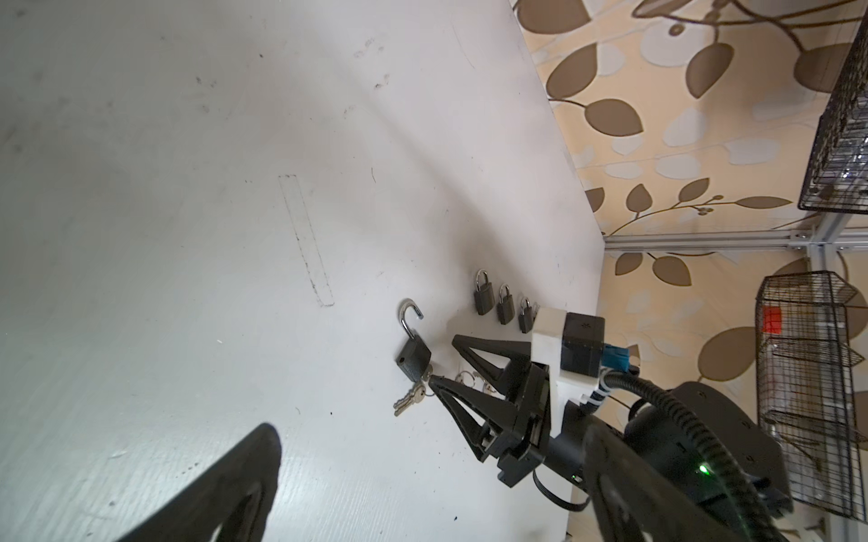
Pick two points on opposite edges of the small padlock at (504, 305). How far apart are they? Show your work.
Real size ≈ 5.1 cm
Edge pixels: (502, 285), (507, 323)
Apparent size = √((507 − 502)² + (323 − 285)²) = 38 px
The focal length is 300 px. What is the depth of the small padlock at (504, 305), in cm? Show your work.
Distance = focal length × real size ÷ apparent size = 300 × 5.1 ÷ 38 = 40.3 cm
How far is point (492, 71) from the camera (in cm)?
38.9
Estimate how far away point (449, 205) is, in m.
0.33
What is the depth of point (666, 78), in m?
0.48
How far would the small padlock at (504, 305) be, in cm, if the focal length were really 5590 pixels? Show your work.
Distance = focal length × real size ÷ apparent size = 5590 × 5.1 ÷ 38 = 750.2 cm
